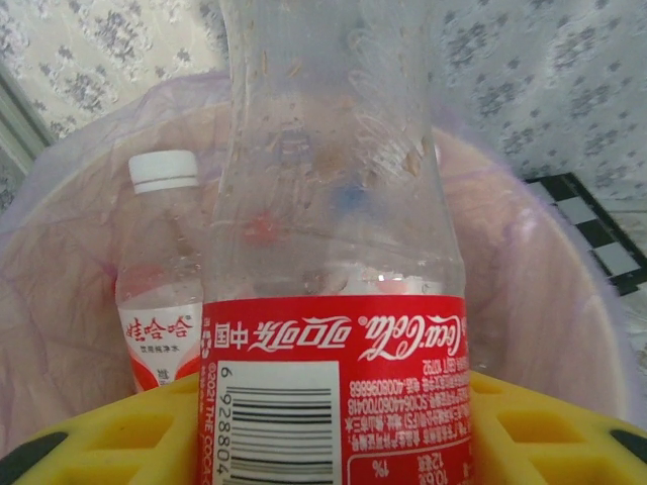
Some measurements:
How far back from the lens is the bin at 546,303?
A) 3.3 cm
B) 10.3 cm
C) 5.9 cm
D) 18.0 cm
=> D)
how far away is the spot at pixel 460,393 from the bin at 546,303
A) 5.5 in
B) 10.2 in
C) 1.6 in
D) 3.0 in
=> A)
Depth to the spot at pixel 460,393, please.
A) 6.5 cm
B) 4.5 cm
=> A)
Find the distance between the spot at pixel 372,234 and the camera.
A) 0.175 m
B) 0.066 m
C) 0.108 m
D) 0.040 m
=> B)
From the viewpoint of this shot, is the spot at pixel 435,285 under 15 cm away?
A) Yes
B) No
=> A)
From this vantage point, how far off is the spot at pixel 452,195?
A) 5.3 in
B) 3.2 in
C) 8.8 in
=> C)
